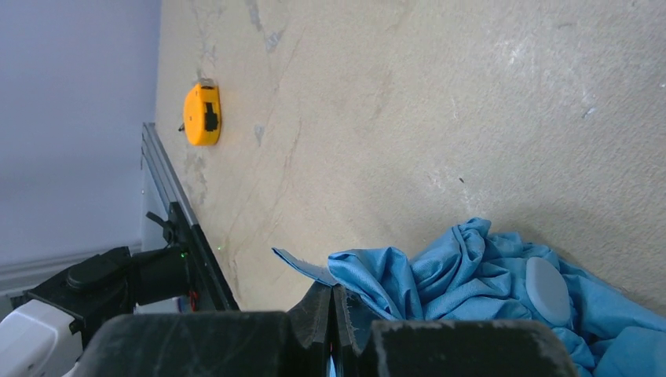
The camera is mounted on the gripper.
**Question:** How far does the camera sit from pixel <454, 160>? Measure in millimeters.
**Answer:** 143 millimeters

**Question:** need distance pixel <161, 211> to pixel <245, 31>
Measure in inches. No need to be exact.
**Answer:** 15 inches

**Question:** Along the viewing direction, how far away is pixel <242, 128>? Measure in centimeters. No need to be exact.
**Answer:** 30 centimeters

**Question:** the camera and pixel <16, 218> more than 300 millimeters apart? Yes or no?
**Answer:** yes

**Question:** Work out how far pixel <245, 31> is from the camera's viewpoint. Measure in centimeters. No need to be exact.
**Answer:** 28 centimeters

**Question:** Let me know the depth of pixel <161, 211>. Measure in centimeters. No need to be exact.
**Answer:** 55 centimeters

